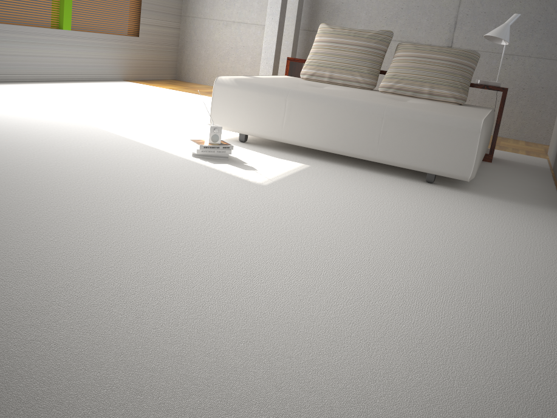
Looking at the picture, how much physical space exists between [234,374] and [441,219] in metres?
1.99

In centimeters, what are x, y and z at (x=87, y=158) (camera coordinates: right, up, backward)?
(-120, 31, -332)

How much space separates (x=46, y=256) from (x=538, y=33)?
6.85m

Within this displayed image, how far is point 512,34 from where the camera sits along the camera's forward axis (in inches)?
273

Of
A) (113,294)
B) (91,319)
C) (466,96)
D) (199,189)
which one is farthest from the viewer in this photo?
(466,96)

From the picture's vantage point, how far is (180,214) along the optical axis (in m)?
2.58

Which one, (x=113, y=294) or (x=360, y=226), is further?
(x=360, y=226)

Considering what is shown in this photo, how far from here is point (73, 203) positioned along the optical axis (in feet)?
8.26

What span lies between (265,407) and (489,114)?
12.0 feet

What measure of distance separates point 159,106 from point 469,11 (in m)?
4.34

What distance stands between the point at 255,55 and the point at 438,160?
5.33m

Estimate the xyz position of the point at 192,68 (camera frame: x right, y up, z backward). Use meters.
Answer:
(-1.47, 2.40, -8.97)

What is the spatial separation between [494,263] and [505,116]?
5325mm

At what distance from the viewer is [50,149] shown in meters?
3.41

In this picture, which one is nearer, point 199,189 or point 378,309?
point 378,309

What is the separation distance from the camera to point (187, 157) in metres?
3.72

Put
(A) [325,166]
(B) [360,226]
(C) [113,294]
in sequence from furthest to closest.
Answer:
(A) [325,166] > (B) [360,226] > (C) [113,294]

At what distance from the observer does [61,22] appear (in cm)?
662

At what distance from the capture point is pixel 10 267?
183 cm

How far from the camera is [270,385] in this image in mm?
1427

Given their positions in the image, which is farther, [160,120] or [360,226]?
[160,120]

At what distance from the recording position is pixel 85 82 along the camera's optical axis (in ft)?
23.3

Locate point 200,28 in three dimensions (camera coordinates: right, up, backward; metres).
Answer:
(-1.31, 3.01, -8.74)
